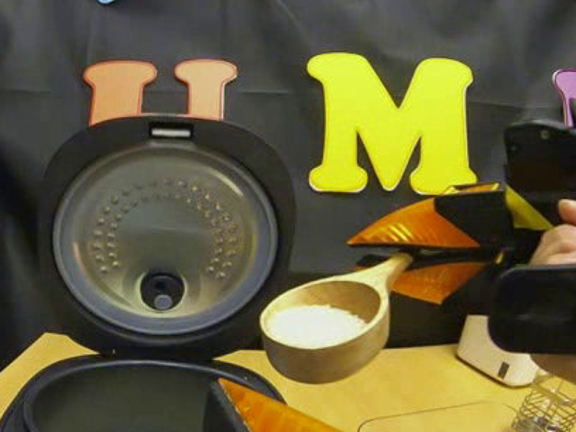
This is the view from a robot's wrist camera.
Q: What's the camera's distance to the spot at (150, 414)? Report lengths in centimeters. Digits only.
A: 37.8
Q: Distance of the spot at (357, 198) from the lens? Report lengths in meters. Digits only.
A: 0.854
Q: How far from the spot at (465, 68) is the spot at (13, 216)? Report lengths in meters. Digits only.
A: 1.002
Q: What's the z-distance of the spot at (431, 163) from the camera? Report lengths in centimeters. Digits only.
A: 84.4
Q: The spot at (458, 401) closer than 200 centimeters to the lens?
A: Yep.
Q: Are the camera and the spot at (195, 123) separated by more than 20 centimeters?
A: Yep.
